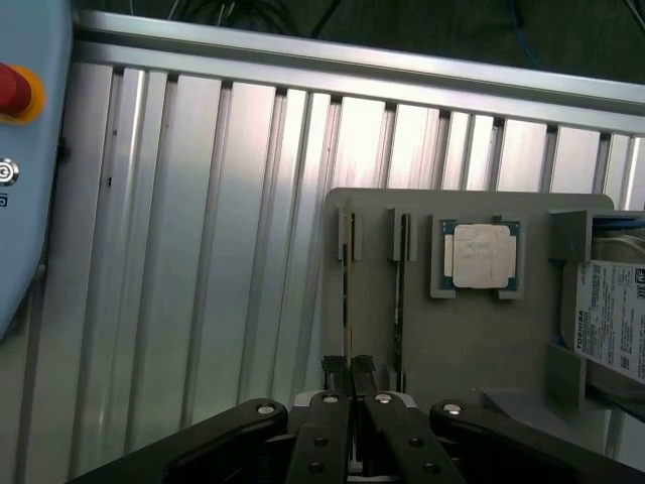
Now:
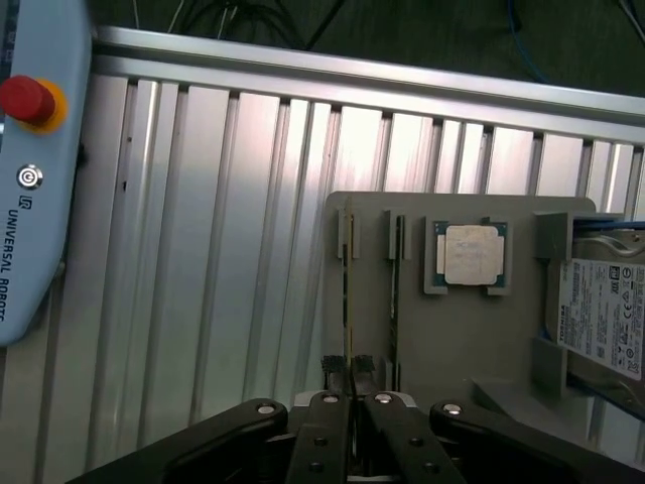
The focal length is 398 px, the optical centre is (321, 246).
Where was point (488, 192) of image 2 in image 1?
[498, 188]
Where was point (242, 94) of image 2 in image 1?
[235, 84]
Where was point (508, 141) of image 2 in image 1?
[520, 134]
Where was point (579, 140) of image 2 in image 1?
[596, 133]
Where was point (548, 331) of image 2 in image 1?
[564, 338]
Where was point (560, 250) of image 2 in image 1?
[578, 251]
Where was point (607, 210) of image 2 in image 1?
[625, 207]
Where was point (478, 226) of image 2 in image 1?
[488, 225]
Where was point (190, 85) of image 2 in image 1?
[180, 74]
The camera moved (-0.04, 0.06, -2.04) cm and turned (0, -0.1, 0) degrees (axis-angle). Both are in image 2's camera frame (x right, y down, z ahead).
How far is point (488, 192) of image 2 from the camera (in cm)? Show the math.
Same point in image 1: (498, 188)
Lens distortion: small
Corrected for the turn = (498, 188) rotated by (0, 0.1, 0) degrees = (499, 188)
Parallax in x = 499 - 488 = 11 px
Pixels from centre = 499 - 321 = 178 px
Depth = (focal length * move right - pixels from centre * move ahead) / parallax = (398 * (-0.04) - 178 * (-2.04)) / 11 = (-15.92 - (-363.12)) / 11 = 347.2 / 11 = 31.6 cm
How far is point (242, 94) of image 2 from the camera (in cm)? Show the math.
Same point in image 1: (235, 84)
Lens distortion: small
Corrected for the turn = (235, 84) rotated by (0, 0.1, 0) degrees = (236, 84)
Parallax in y = 84 - 94 = -10 px
Pixels from centre = 84 - 246 = -162 px
Depth = (focal length * move down - pixels from centre * move ahead) / parallax = (398 * 0.06 - (-162) * (-2.04)) / (-10) = (23.88 - 330.48) / (-10) = -306.6 / (-10) = 30.7 cm
